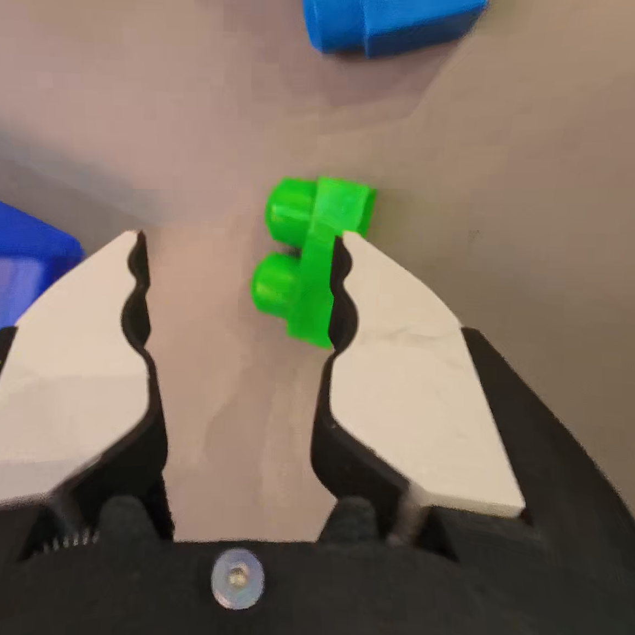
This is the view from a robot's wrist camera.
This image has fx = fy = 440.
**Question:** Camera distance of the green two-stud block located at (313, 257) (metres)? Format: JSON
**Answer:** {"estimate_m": 0.169}

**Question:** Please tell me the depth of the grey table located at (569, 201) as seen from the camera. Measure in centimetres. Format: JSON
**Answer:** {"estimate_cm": 18.8}

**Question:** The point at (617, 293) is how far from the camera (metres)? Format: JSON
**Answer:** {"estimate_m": 0.197}

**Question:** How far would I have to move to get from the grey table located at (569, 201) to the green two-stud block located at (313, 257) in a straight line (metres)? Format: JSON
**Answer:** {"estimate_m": 0.103}

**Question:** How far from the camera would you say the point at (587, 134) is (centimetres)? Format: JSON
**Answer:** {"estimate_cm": 18.0}

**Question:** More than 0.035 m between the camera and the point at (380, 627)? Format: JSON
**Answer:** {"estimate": true}

